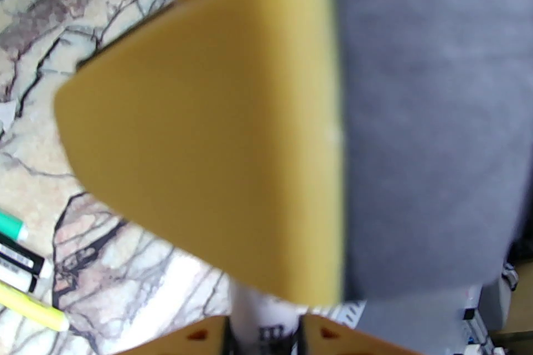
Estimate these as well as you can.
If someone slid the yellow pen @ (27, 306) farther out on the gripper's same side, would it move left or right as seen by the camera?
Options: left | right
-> left
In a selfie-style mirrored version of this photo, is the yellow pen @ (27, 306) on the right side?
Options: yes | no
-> yes
